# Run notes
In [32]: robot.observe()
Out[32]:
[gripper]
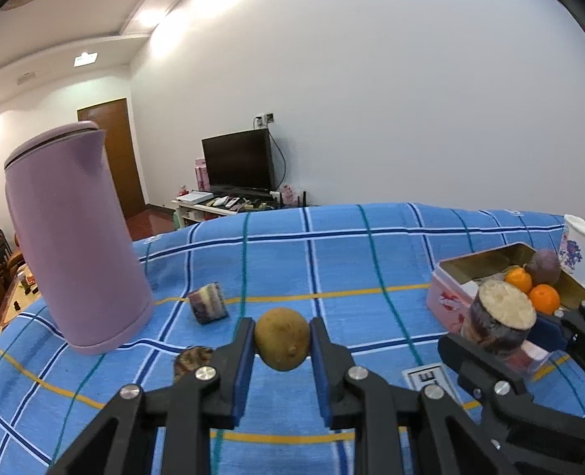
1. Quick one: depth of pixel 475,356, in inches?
3.1
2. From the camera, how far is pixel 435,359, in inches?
6.7
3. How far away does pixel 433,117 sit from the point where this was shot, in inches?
40.0
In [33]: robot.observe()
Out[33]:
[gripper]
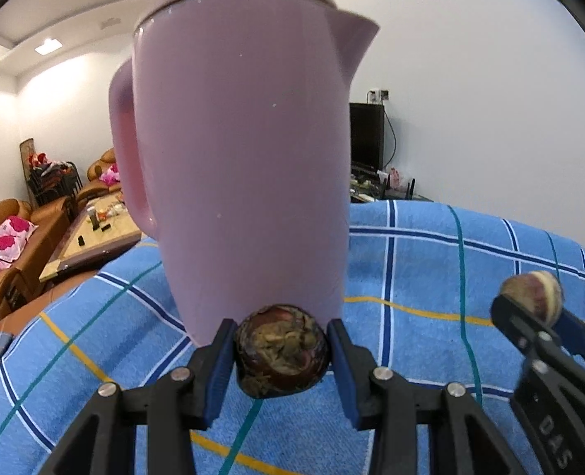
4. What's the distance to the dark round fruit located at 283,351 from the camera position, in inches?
3.6
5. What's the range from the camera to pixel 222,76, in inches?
3.2
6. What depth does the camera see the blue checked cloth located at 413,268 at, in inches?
8.8
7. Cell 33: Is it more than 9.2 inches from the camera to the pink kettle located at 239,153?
No.
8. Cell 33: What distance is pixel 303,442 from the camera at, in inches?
4.3
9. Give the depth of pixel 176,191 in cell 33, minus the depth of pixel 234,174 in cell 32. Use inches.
-71.4
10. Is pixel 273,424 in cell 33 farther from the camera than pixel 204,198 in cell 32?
No.
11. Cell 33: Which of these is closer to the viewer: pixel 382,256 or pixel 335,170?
pixel 335,170
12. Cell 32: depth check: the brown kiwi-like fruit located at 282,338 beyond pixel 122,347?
No.
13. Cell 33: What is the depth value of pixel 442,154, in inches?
48.7
